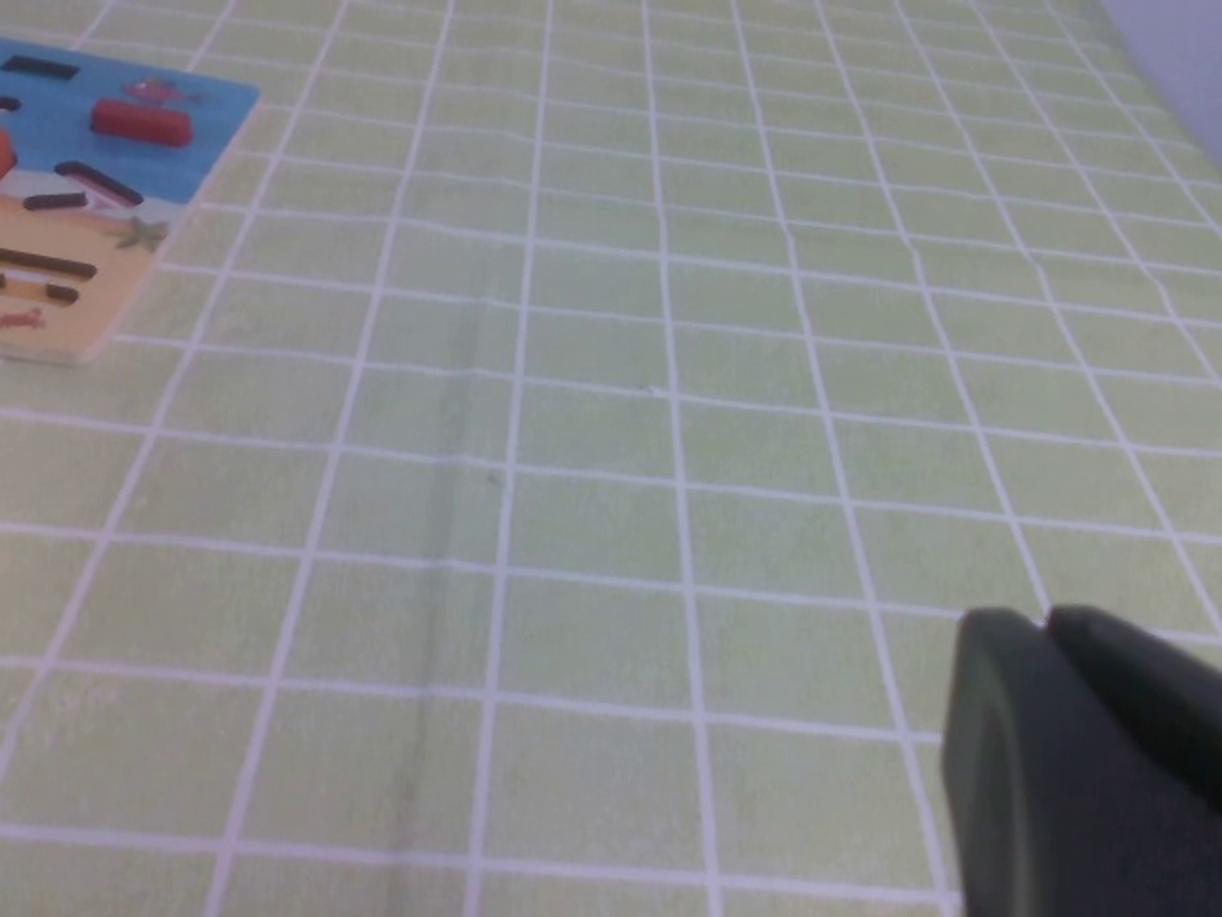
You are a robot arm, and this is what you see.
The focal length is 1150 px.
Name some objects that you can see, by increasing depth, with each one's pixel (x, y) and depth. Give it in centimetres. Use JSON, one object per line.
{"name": "blue and beige board", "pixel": [86, 216], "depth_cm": 37.3}
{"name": "red cylindrical object", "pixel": [111, 117], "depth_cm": 40.9}

